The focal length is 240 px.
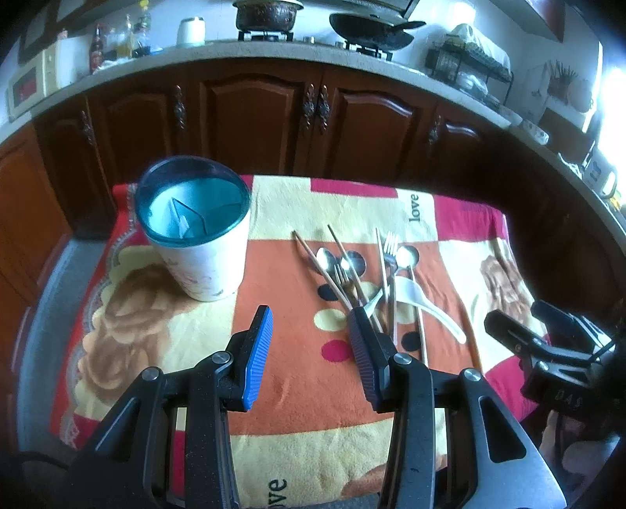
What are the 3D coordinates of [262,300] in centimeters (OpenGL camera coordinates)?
(-5.8, -5.5, -29.4)

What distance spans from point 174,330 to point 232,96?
0.643 meters

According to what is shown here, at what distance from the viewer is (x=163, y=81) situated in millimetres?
471

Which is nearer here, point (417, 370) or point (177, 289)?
point (417, 370)

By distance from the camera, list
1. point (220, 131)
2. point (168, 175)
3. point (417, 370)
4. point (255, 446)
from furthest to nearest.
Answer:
1. point (220, 131)
2. point (168, 175)
3. point (255, 446)
4. point (417, 370)

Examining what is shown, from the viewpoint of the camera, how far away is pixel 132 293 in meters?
0.265

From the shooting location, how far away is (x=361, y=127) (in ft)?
2.239

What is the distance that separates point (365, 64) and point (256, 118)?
0.364 metres

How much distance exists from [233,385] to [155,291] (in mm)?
270

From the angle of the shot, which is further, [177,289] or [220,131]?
[220,131]

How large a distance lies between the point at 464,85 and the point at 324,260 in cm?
121.6

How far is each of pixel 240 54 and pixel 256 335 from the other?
2.286 ft

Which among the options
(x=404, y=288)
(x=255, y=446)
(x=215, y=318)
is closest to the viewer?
(x=255, y=446)

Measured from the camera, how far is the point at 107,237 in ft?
2.864

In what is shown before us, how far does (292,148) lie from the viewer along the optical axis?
726mm

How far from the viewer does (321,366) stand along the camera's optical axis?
0.246m

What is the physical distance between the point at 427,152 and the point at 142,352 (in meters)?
0.967

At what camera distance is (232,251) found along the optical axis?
0.765 ft

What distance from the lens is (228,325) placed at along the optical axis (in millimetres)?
263

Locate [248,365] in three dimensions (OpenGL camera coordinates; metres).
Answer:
(-0.022, -0.039, -0.079)

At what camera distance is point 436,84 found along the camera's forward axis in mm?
540

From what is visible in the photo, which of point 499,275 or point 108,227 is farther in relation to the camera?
point 108,227

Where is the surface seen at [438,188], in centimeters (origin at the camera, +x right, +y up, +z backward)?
(54.0, 28.5, -87.5)
